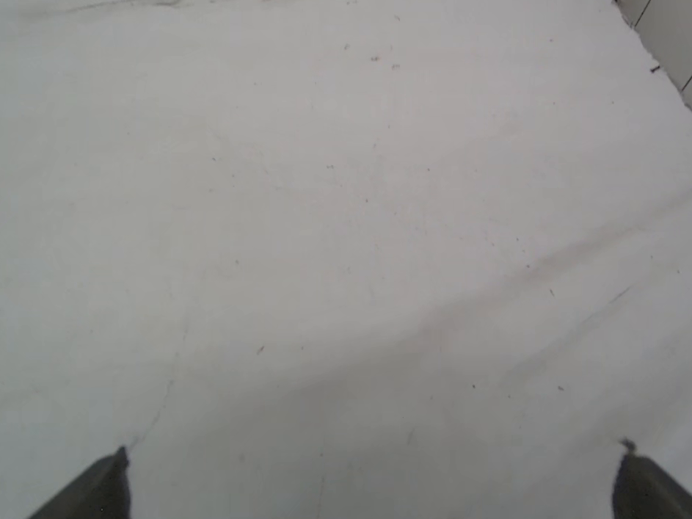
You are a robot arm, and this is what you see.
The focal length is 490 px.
Q: Find the depth of the point at <634, 485>. (in inches) Leave out the unit.
A: 3.7
Q: How much extra distance from the camera does the point at <406, 264> have compared with the point at <117, 506> in inches? Leave out the unit.
A: 4.4
Q: What's the camera's distance to the point at <351, 88> in inches? Leave out the unit.
A: 10.5
Q: i need the depth for the point at <282, 133>
(in inches) Leave out the unit.
A: 9.6
Q: the point at <240, 407> further than 3 in from cam
A: Yes.
Q: The point at <404, 462> is how far from the camera in inches? Leave out the unit.
A: 6.5
